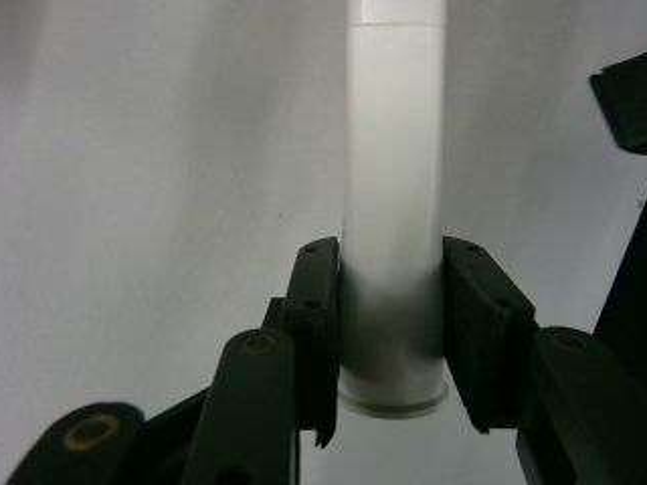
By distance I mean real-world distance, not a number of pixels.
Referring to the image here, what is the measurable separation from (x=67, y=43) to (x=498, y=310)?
180 millimetres

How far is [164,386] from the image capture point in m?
0.190

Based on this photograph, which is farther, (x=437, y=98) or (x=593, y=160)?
(x=593, y=160)

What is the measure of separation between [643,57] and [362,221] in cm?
8.2

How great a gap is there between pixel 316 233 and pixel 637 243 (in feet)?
0.498

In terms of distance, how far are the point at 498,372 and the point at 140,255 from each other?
5.97 inches

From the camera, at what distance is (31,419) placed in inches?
7.51

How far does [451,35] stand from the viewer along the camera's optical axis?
169 millimetres

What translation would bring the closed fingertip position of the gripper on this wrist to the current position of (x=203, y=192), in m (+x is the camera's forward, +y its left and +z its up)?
(0.065, 0.064, 0.027)

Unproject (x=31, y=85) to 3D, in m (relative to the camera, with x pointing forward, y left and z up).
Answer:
(0.170, 0.109, 0.059)

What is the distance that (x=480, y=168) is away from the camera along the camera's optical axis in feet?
0.580

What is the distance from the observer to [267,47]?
0.555 ft

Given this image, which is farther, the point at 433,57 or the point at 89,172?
the point at 89,172

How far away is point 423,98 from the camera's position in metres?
0.078

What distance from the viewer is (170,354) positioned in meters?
0.187

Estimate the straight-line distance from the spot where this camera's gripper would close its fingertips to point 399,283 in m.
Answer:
0.030

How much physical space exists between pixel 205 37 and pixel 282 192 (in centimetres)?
6.5

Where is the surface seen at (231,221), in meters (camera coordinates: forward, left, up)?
(0.179, 0.037, 0.009)

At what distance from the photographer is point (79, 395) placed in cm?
19.0

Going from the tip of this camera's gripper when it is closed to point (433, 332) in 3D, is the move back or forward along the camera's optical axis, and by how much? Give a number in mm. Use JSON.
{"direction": "back", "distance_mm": 28}

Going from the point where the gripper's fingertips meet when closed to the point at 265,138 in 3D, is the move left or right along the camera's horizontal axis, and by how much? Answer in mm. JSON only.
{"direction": "left", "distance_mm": 39}

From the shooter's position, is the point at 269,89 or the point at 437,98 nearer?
the point at 437,98

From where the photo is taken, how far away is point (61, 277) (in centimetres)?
18.2

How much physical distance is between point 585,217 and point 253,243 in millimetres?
141

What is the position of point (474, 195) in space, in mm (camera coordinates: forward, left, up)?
(179, -63, 20)
